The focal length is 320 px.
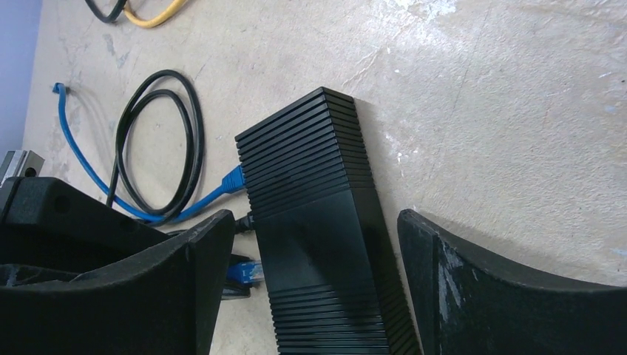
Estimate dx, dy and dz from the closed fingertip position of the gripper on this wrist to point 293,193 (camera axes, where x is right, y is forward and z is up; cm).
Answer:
(-1.0, 0.8, 2.1)

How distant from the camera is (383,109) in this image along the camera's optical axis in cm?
16.1

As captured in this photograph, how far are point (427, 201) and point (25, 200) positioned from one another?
16.6 centimetres

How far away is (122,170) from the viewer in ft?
1.016

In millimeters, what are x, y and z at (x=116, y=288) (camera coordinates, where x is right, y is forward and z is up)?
(-47, 73, -24)

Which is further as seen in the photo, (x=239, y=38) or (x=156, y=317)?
(x=239, y=38)

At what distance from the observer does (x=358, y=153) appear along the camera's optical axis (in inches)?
6.11

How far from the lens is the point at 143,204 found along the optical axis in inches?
11.54

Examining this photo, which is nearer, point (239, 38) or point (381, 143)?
point (381, 143)

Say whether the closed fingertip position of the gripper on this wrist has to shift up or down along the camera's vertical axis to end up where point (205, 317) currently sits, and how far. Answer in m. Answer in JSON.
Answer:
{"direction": "down", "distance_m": 0.029}

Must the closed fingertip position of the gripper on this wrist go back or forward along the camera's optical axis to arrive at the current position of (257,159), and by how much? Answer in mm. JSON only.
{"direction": "forward", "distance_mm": 23}

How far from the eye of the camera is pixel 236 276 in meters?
0.195

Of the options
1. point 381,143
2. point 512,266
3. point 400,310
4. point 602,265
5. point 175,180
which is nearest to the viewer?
point 512,266

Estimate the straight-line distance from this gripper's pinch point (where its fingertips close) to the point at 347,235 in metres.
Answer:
0.018

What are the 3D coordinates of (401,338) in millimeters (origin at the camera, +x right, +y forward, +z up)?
(35, 135, -66)

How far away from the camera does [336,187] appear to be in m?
0.141

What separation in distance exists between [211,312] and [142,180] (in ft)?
0.712

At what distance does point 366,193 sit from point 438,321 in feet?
0.195

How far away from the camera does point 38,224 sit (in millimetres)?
122

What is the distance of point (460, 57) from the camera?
0.140 m

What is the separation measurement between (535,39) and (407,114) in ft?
0.185

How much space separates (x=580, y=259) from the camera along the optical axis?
4.51 inches

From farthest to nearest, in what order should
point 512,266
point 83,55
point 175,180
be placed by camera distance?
point 83,55
point 175,180
point 512,266

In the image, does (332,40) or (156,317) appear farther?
(332,40)

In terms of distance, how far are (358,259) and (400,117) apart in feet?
0.231

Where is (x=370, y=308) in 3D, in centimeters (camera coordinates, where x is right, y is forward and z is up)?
(2.1, 13.1, -5.2)

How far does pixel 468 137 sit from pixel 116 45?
0.374 metres
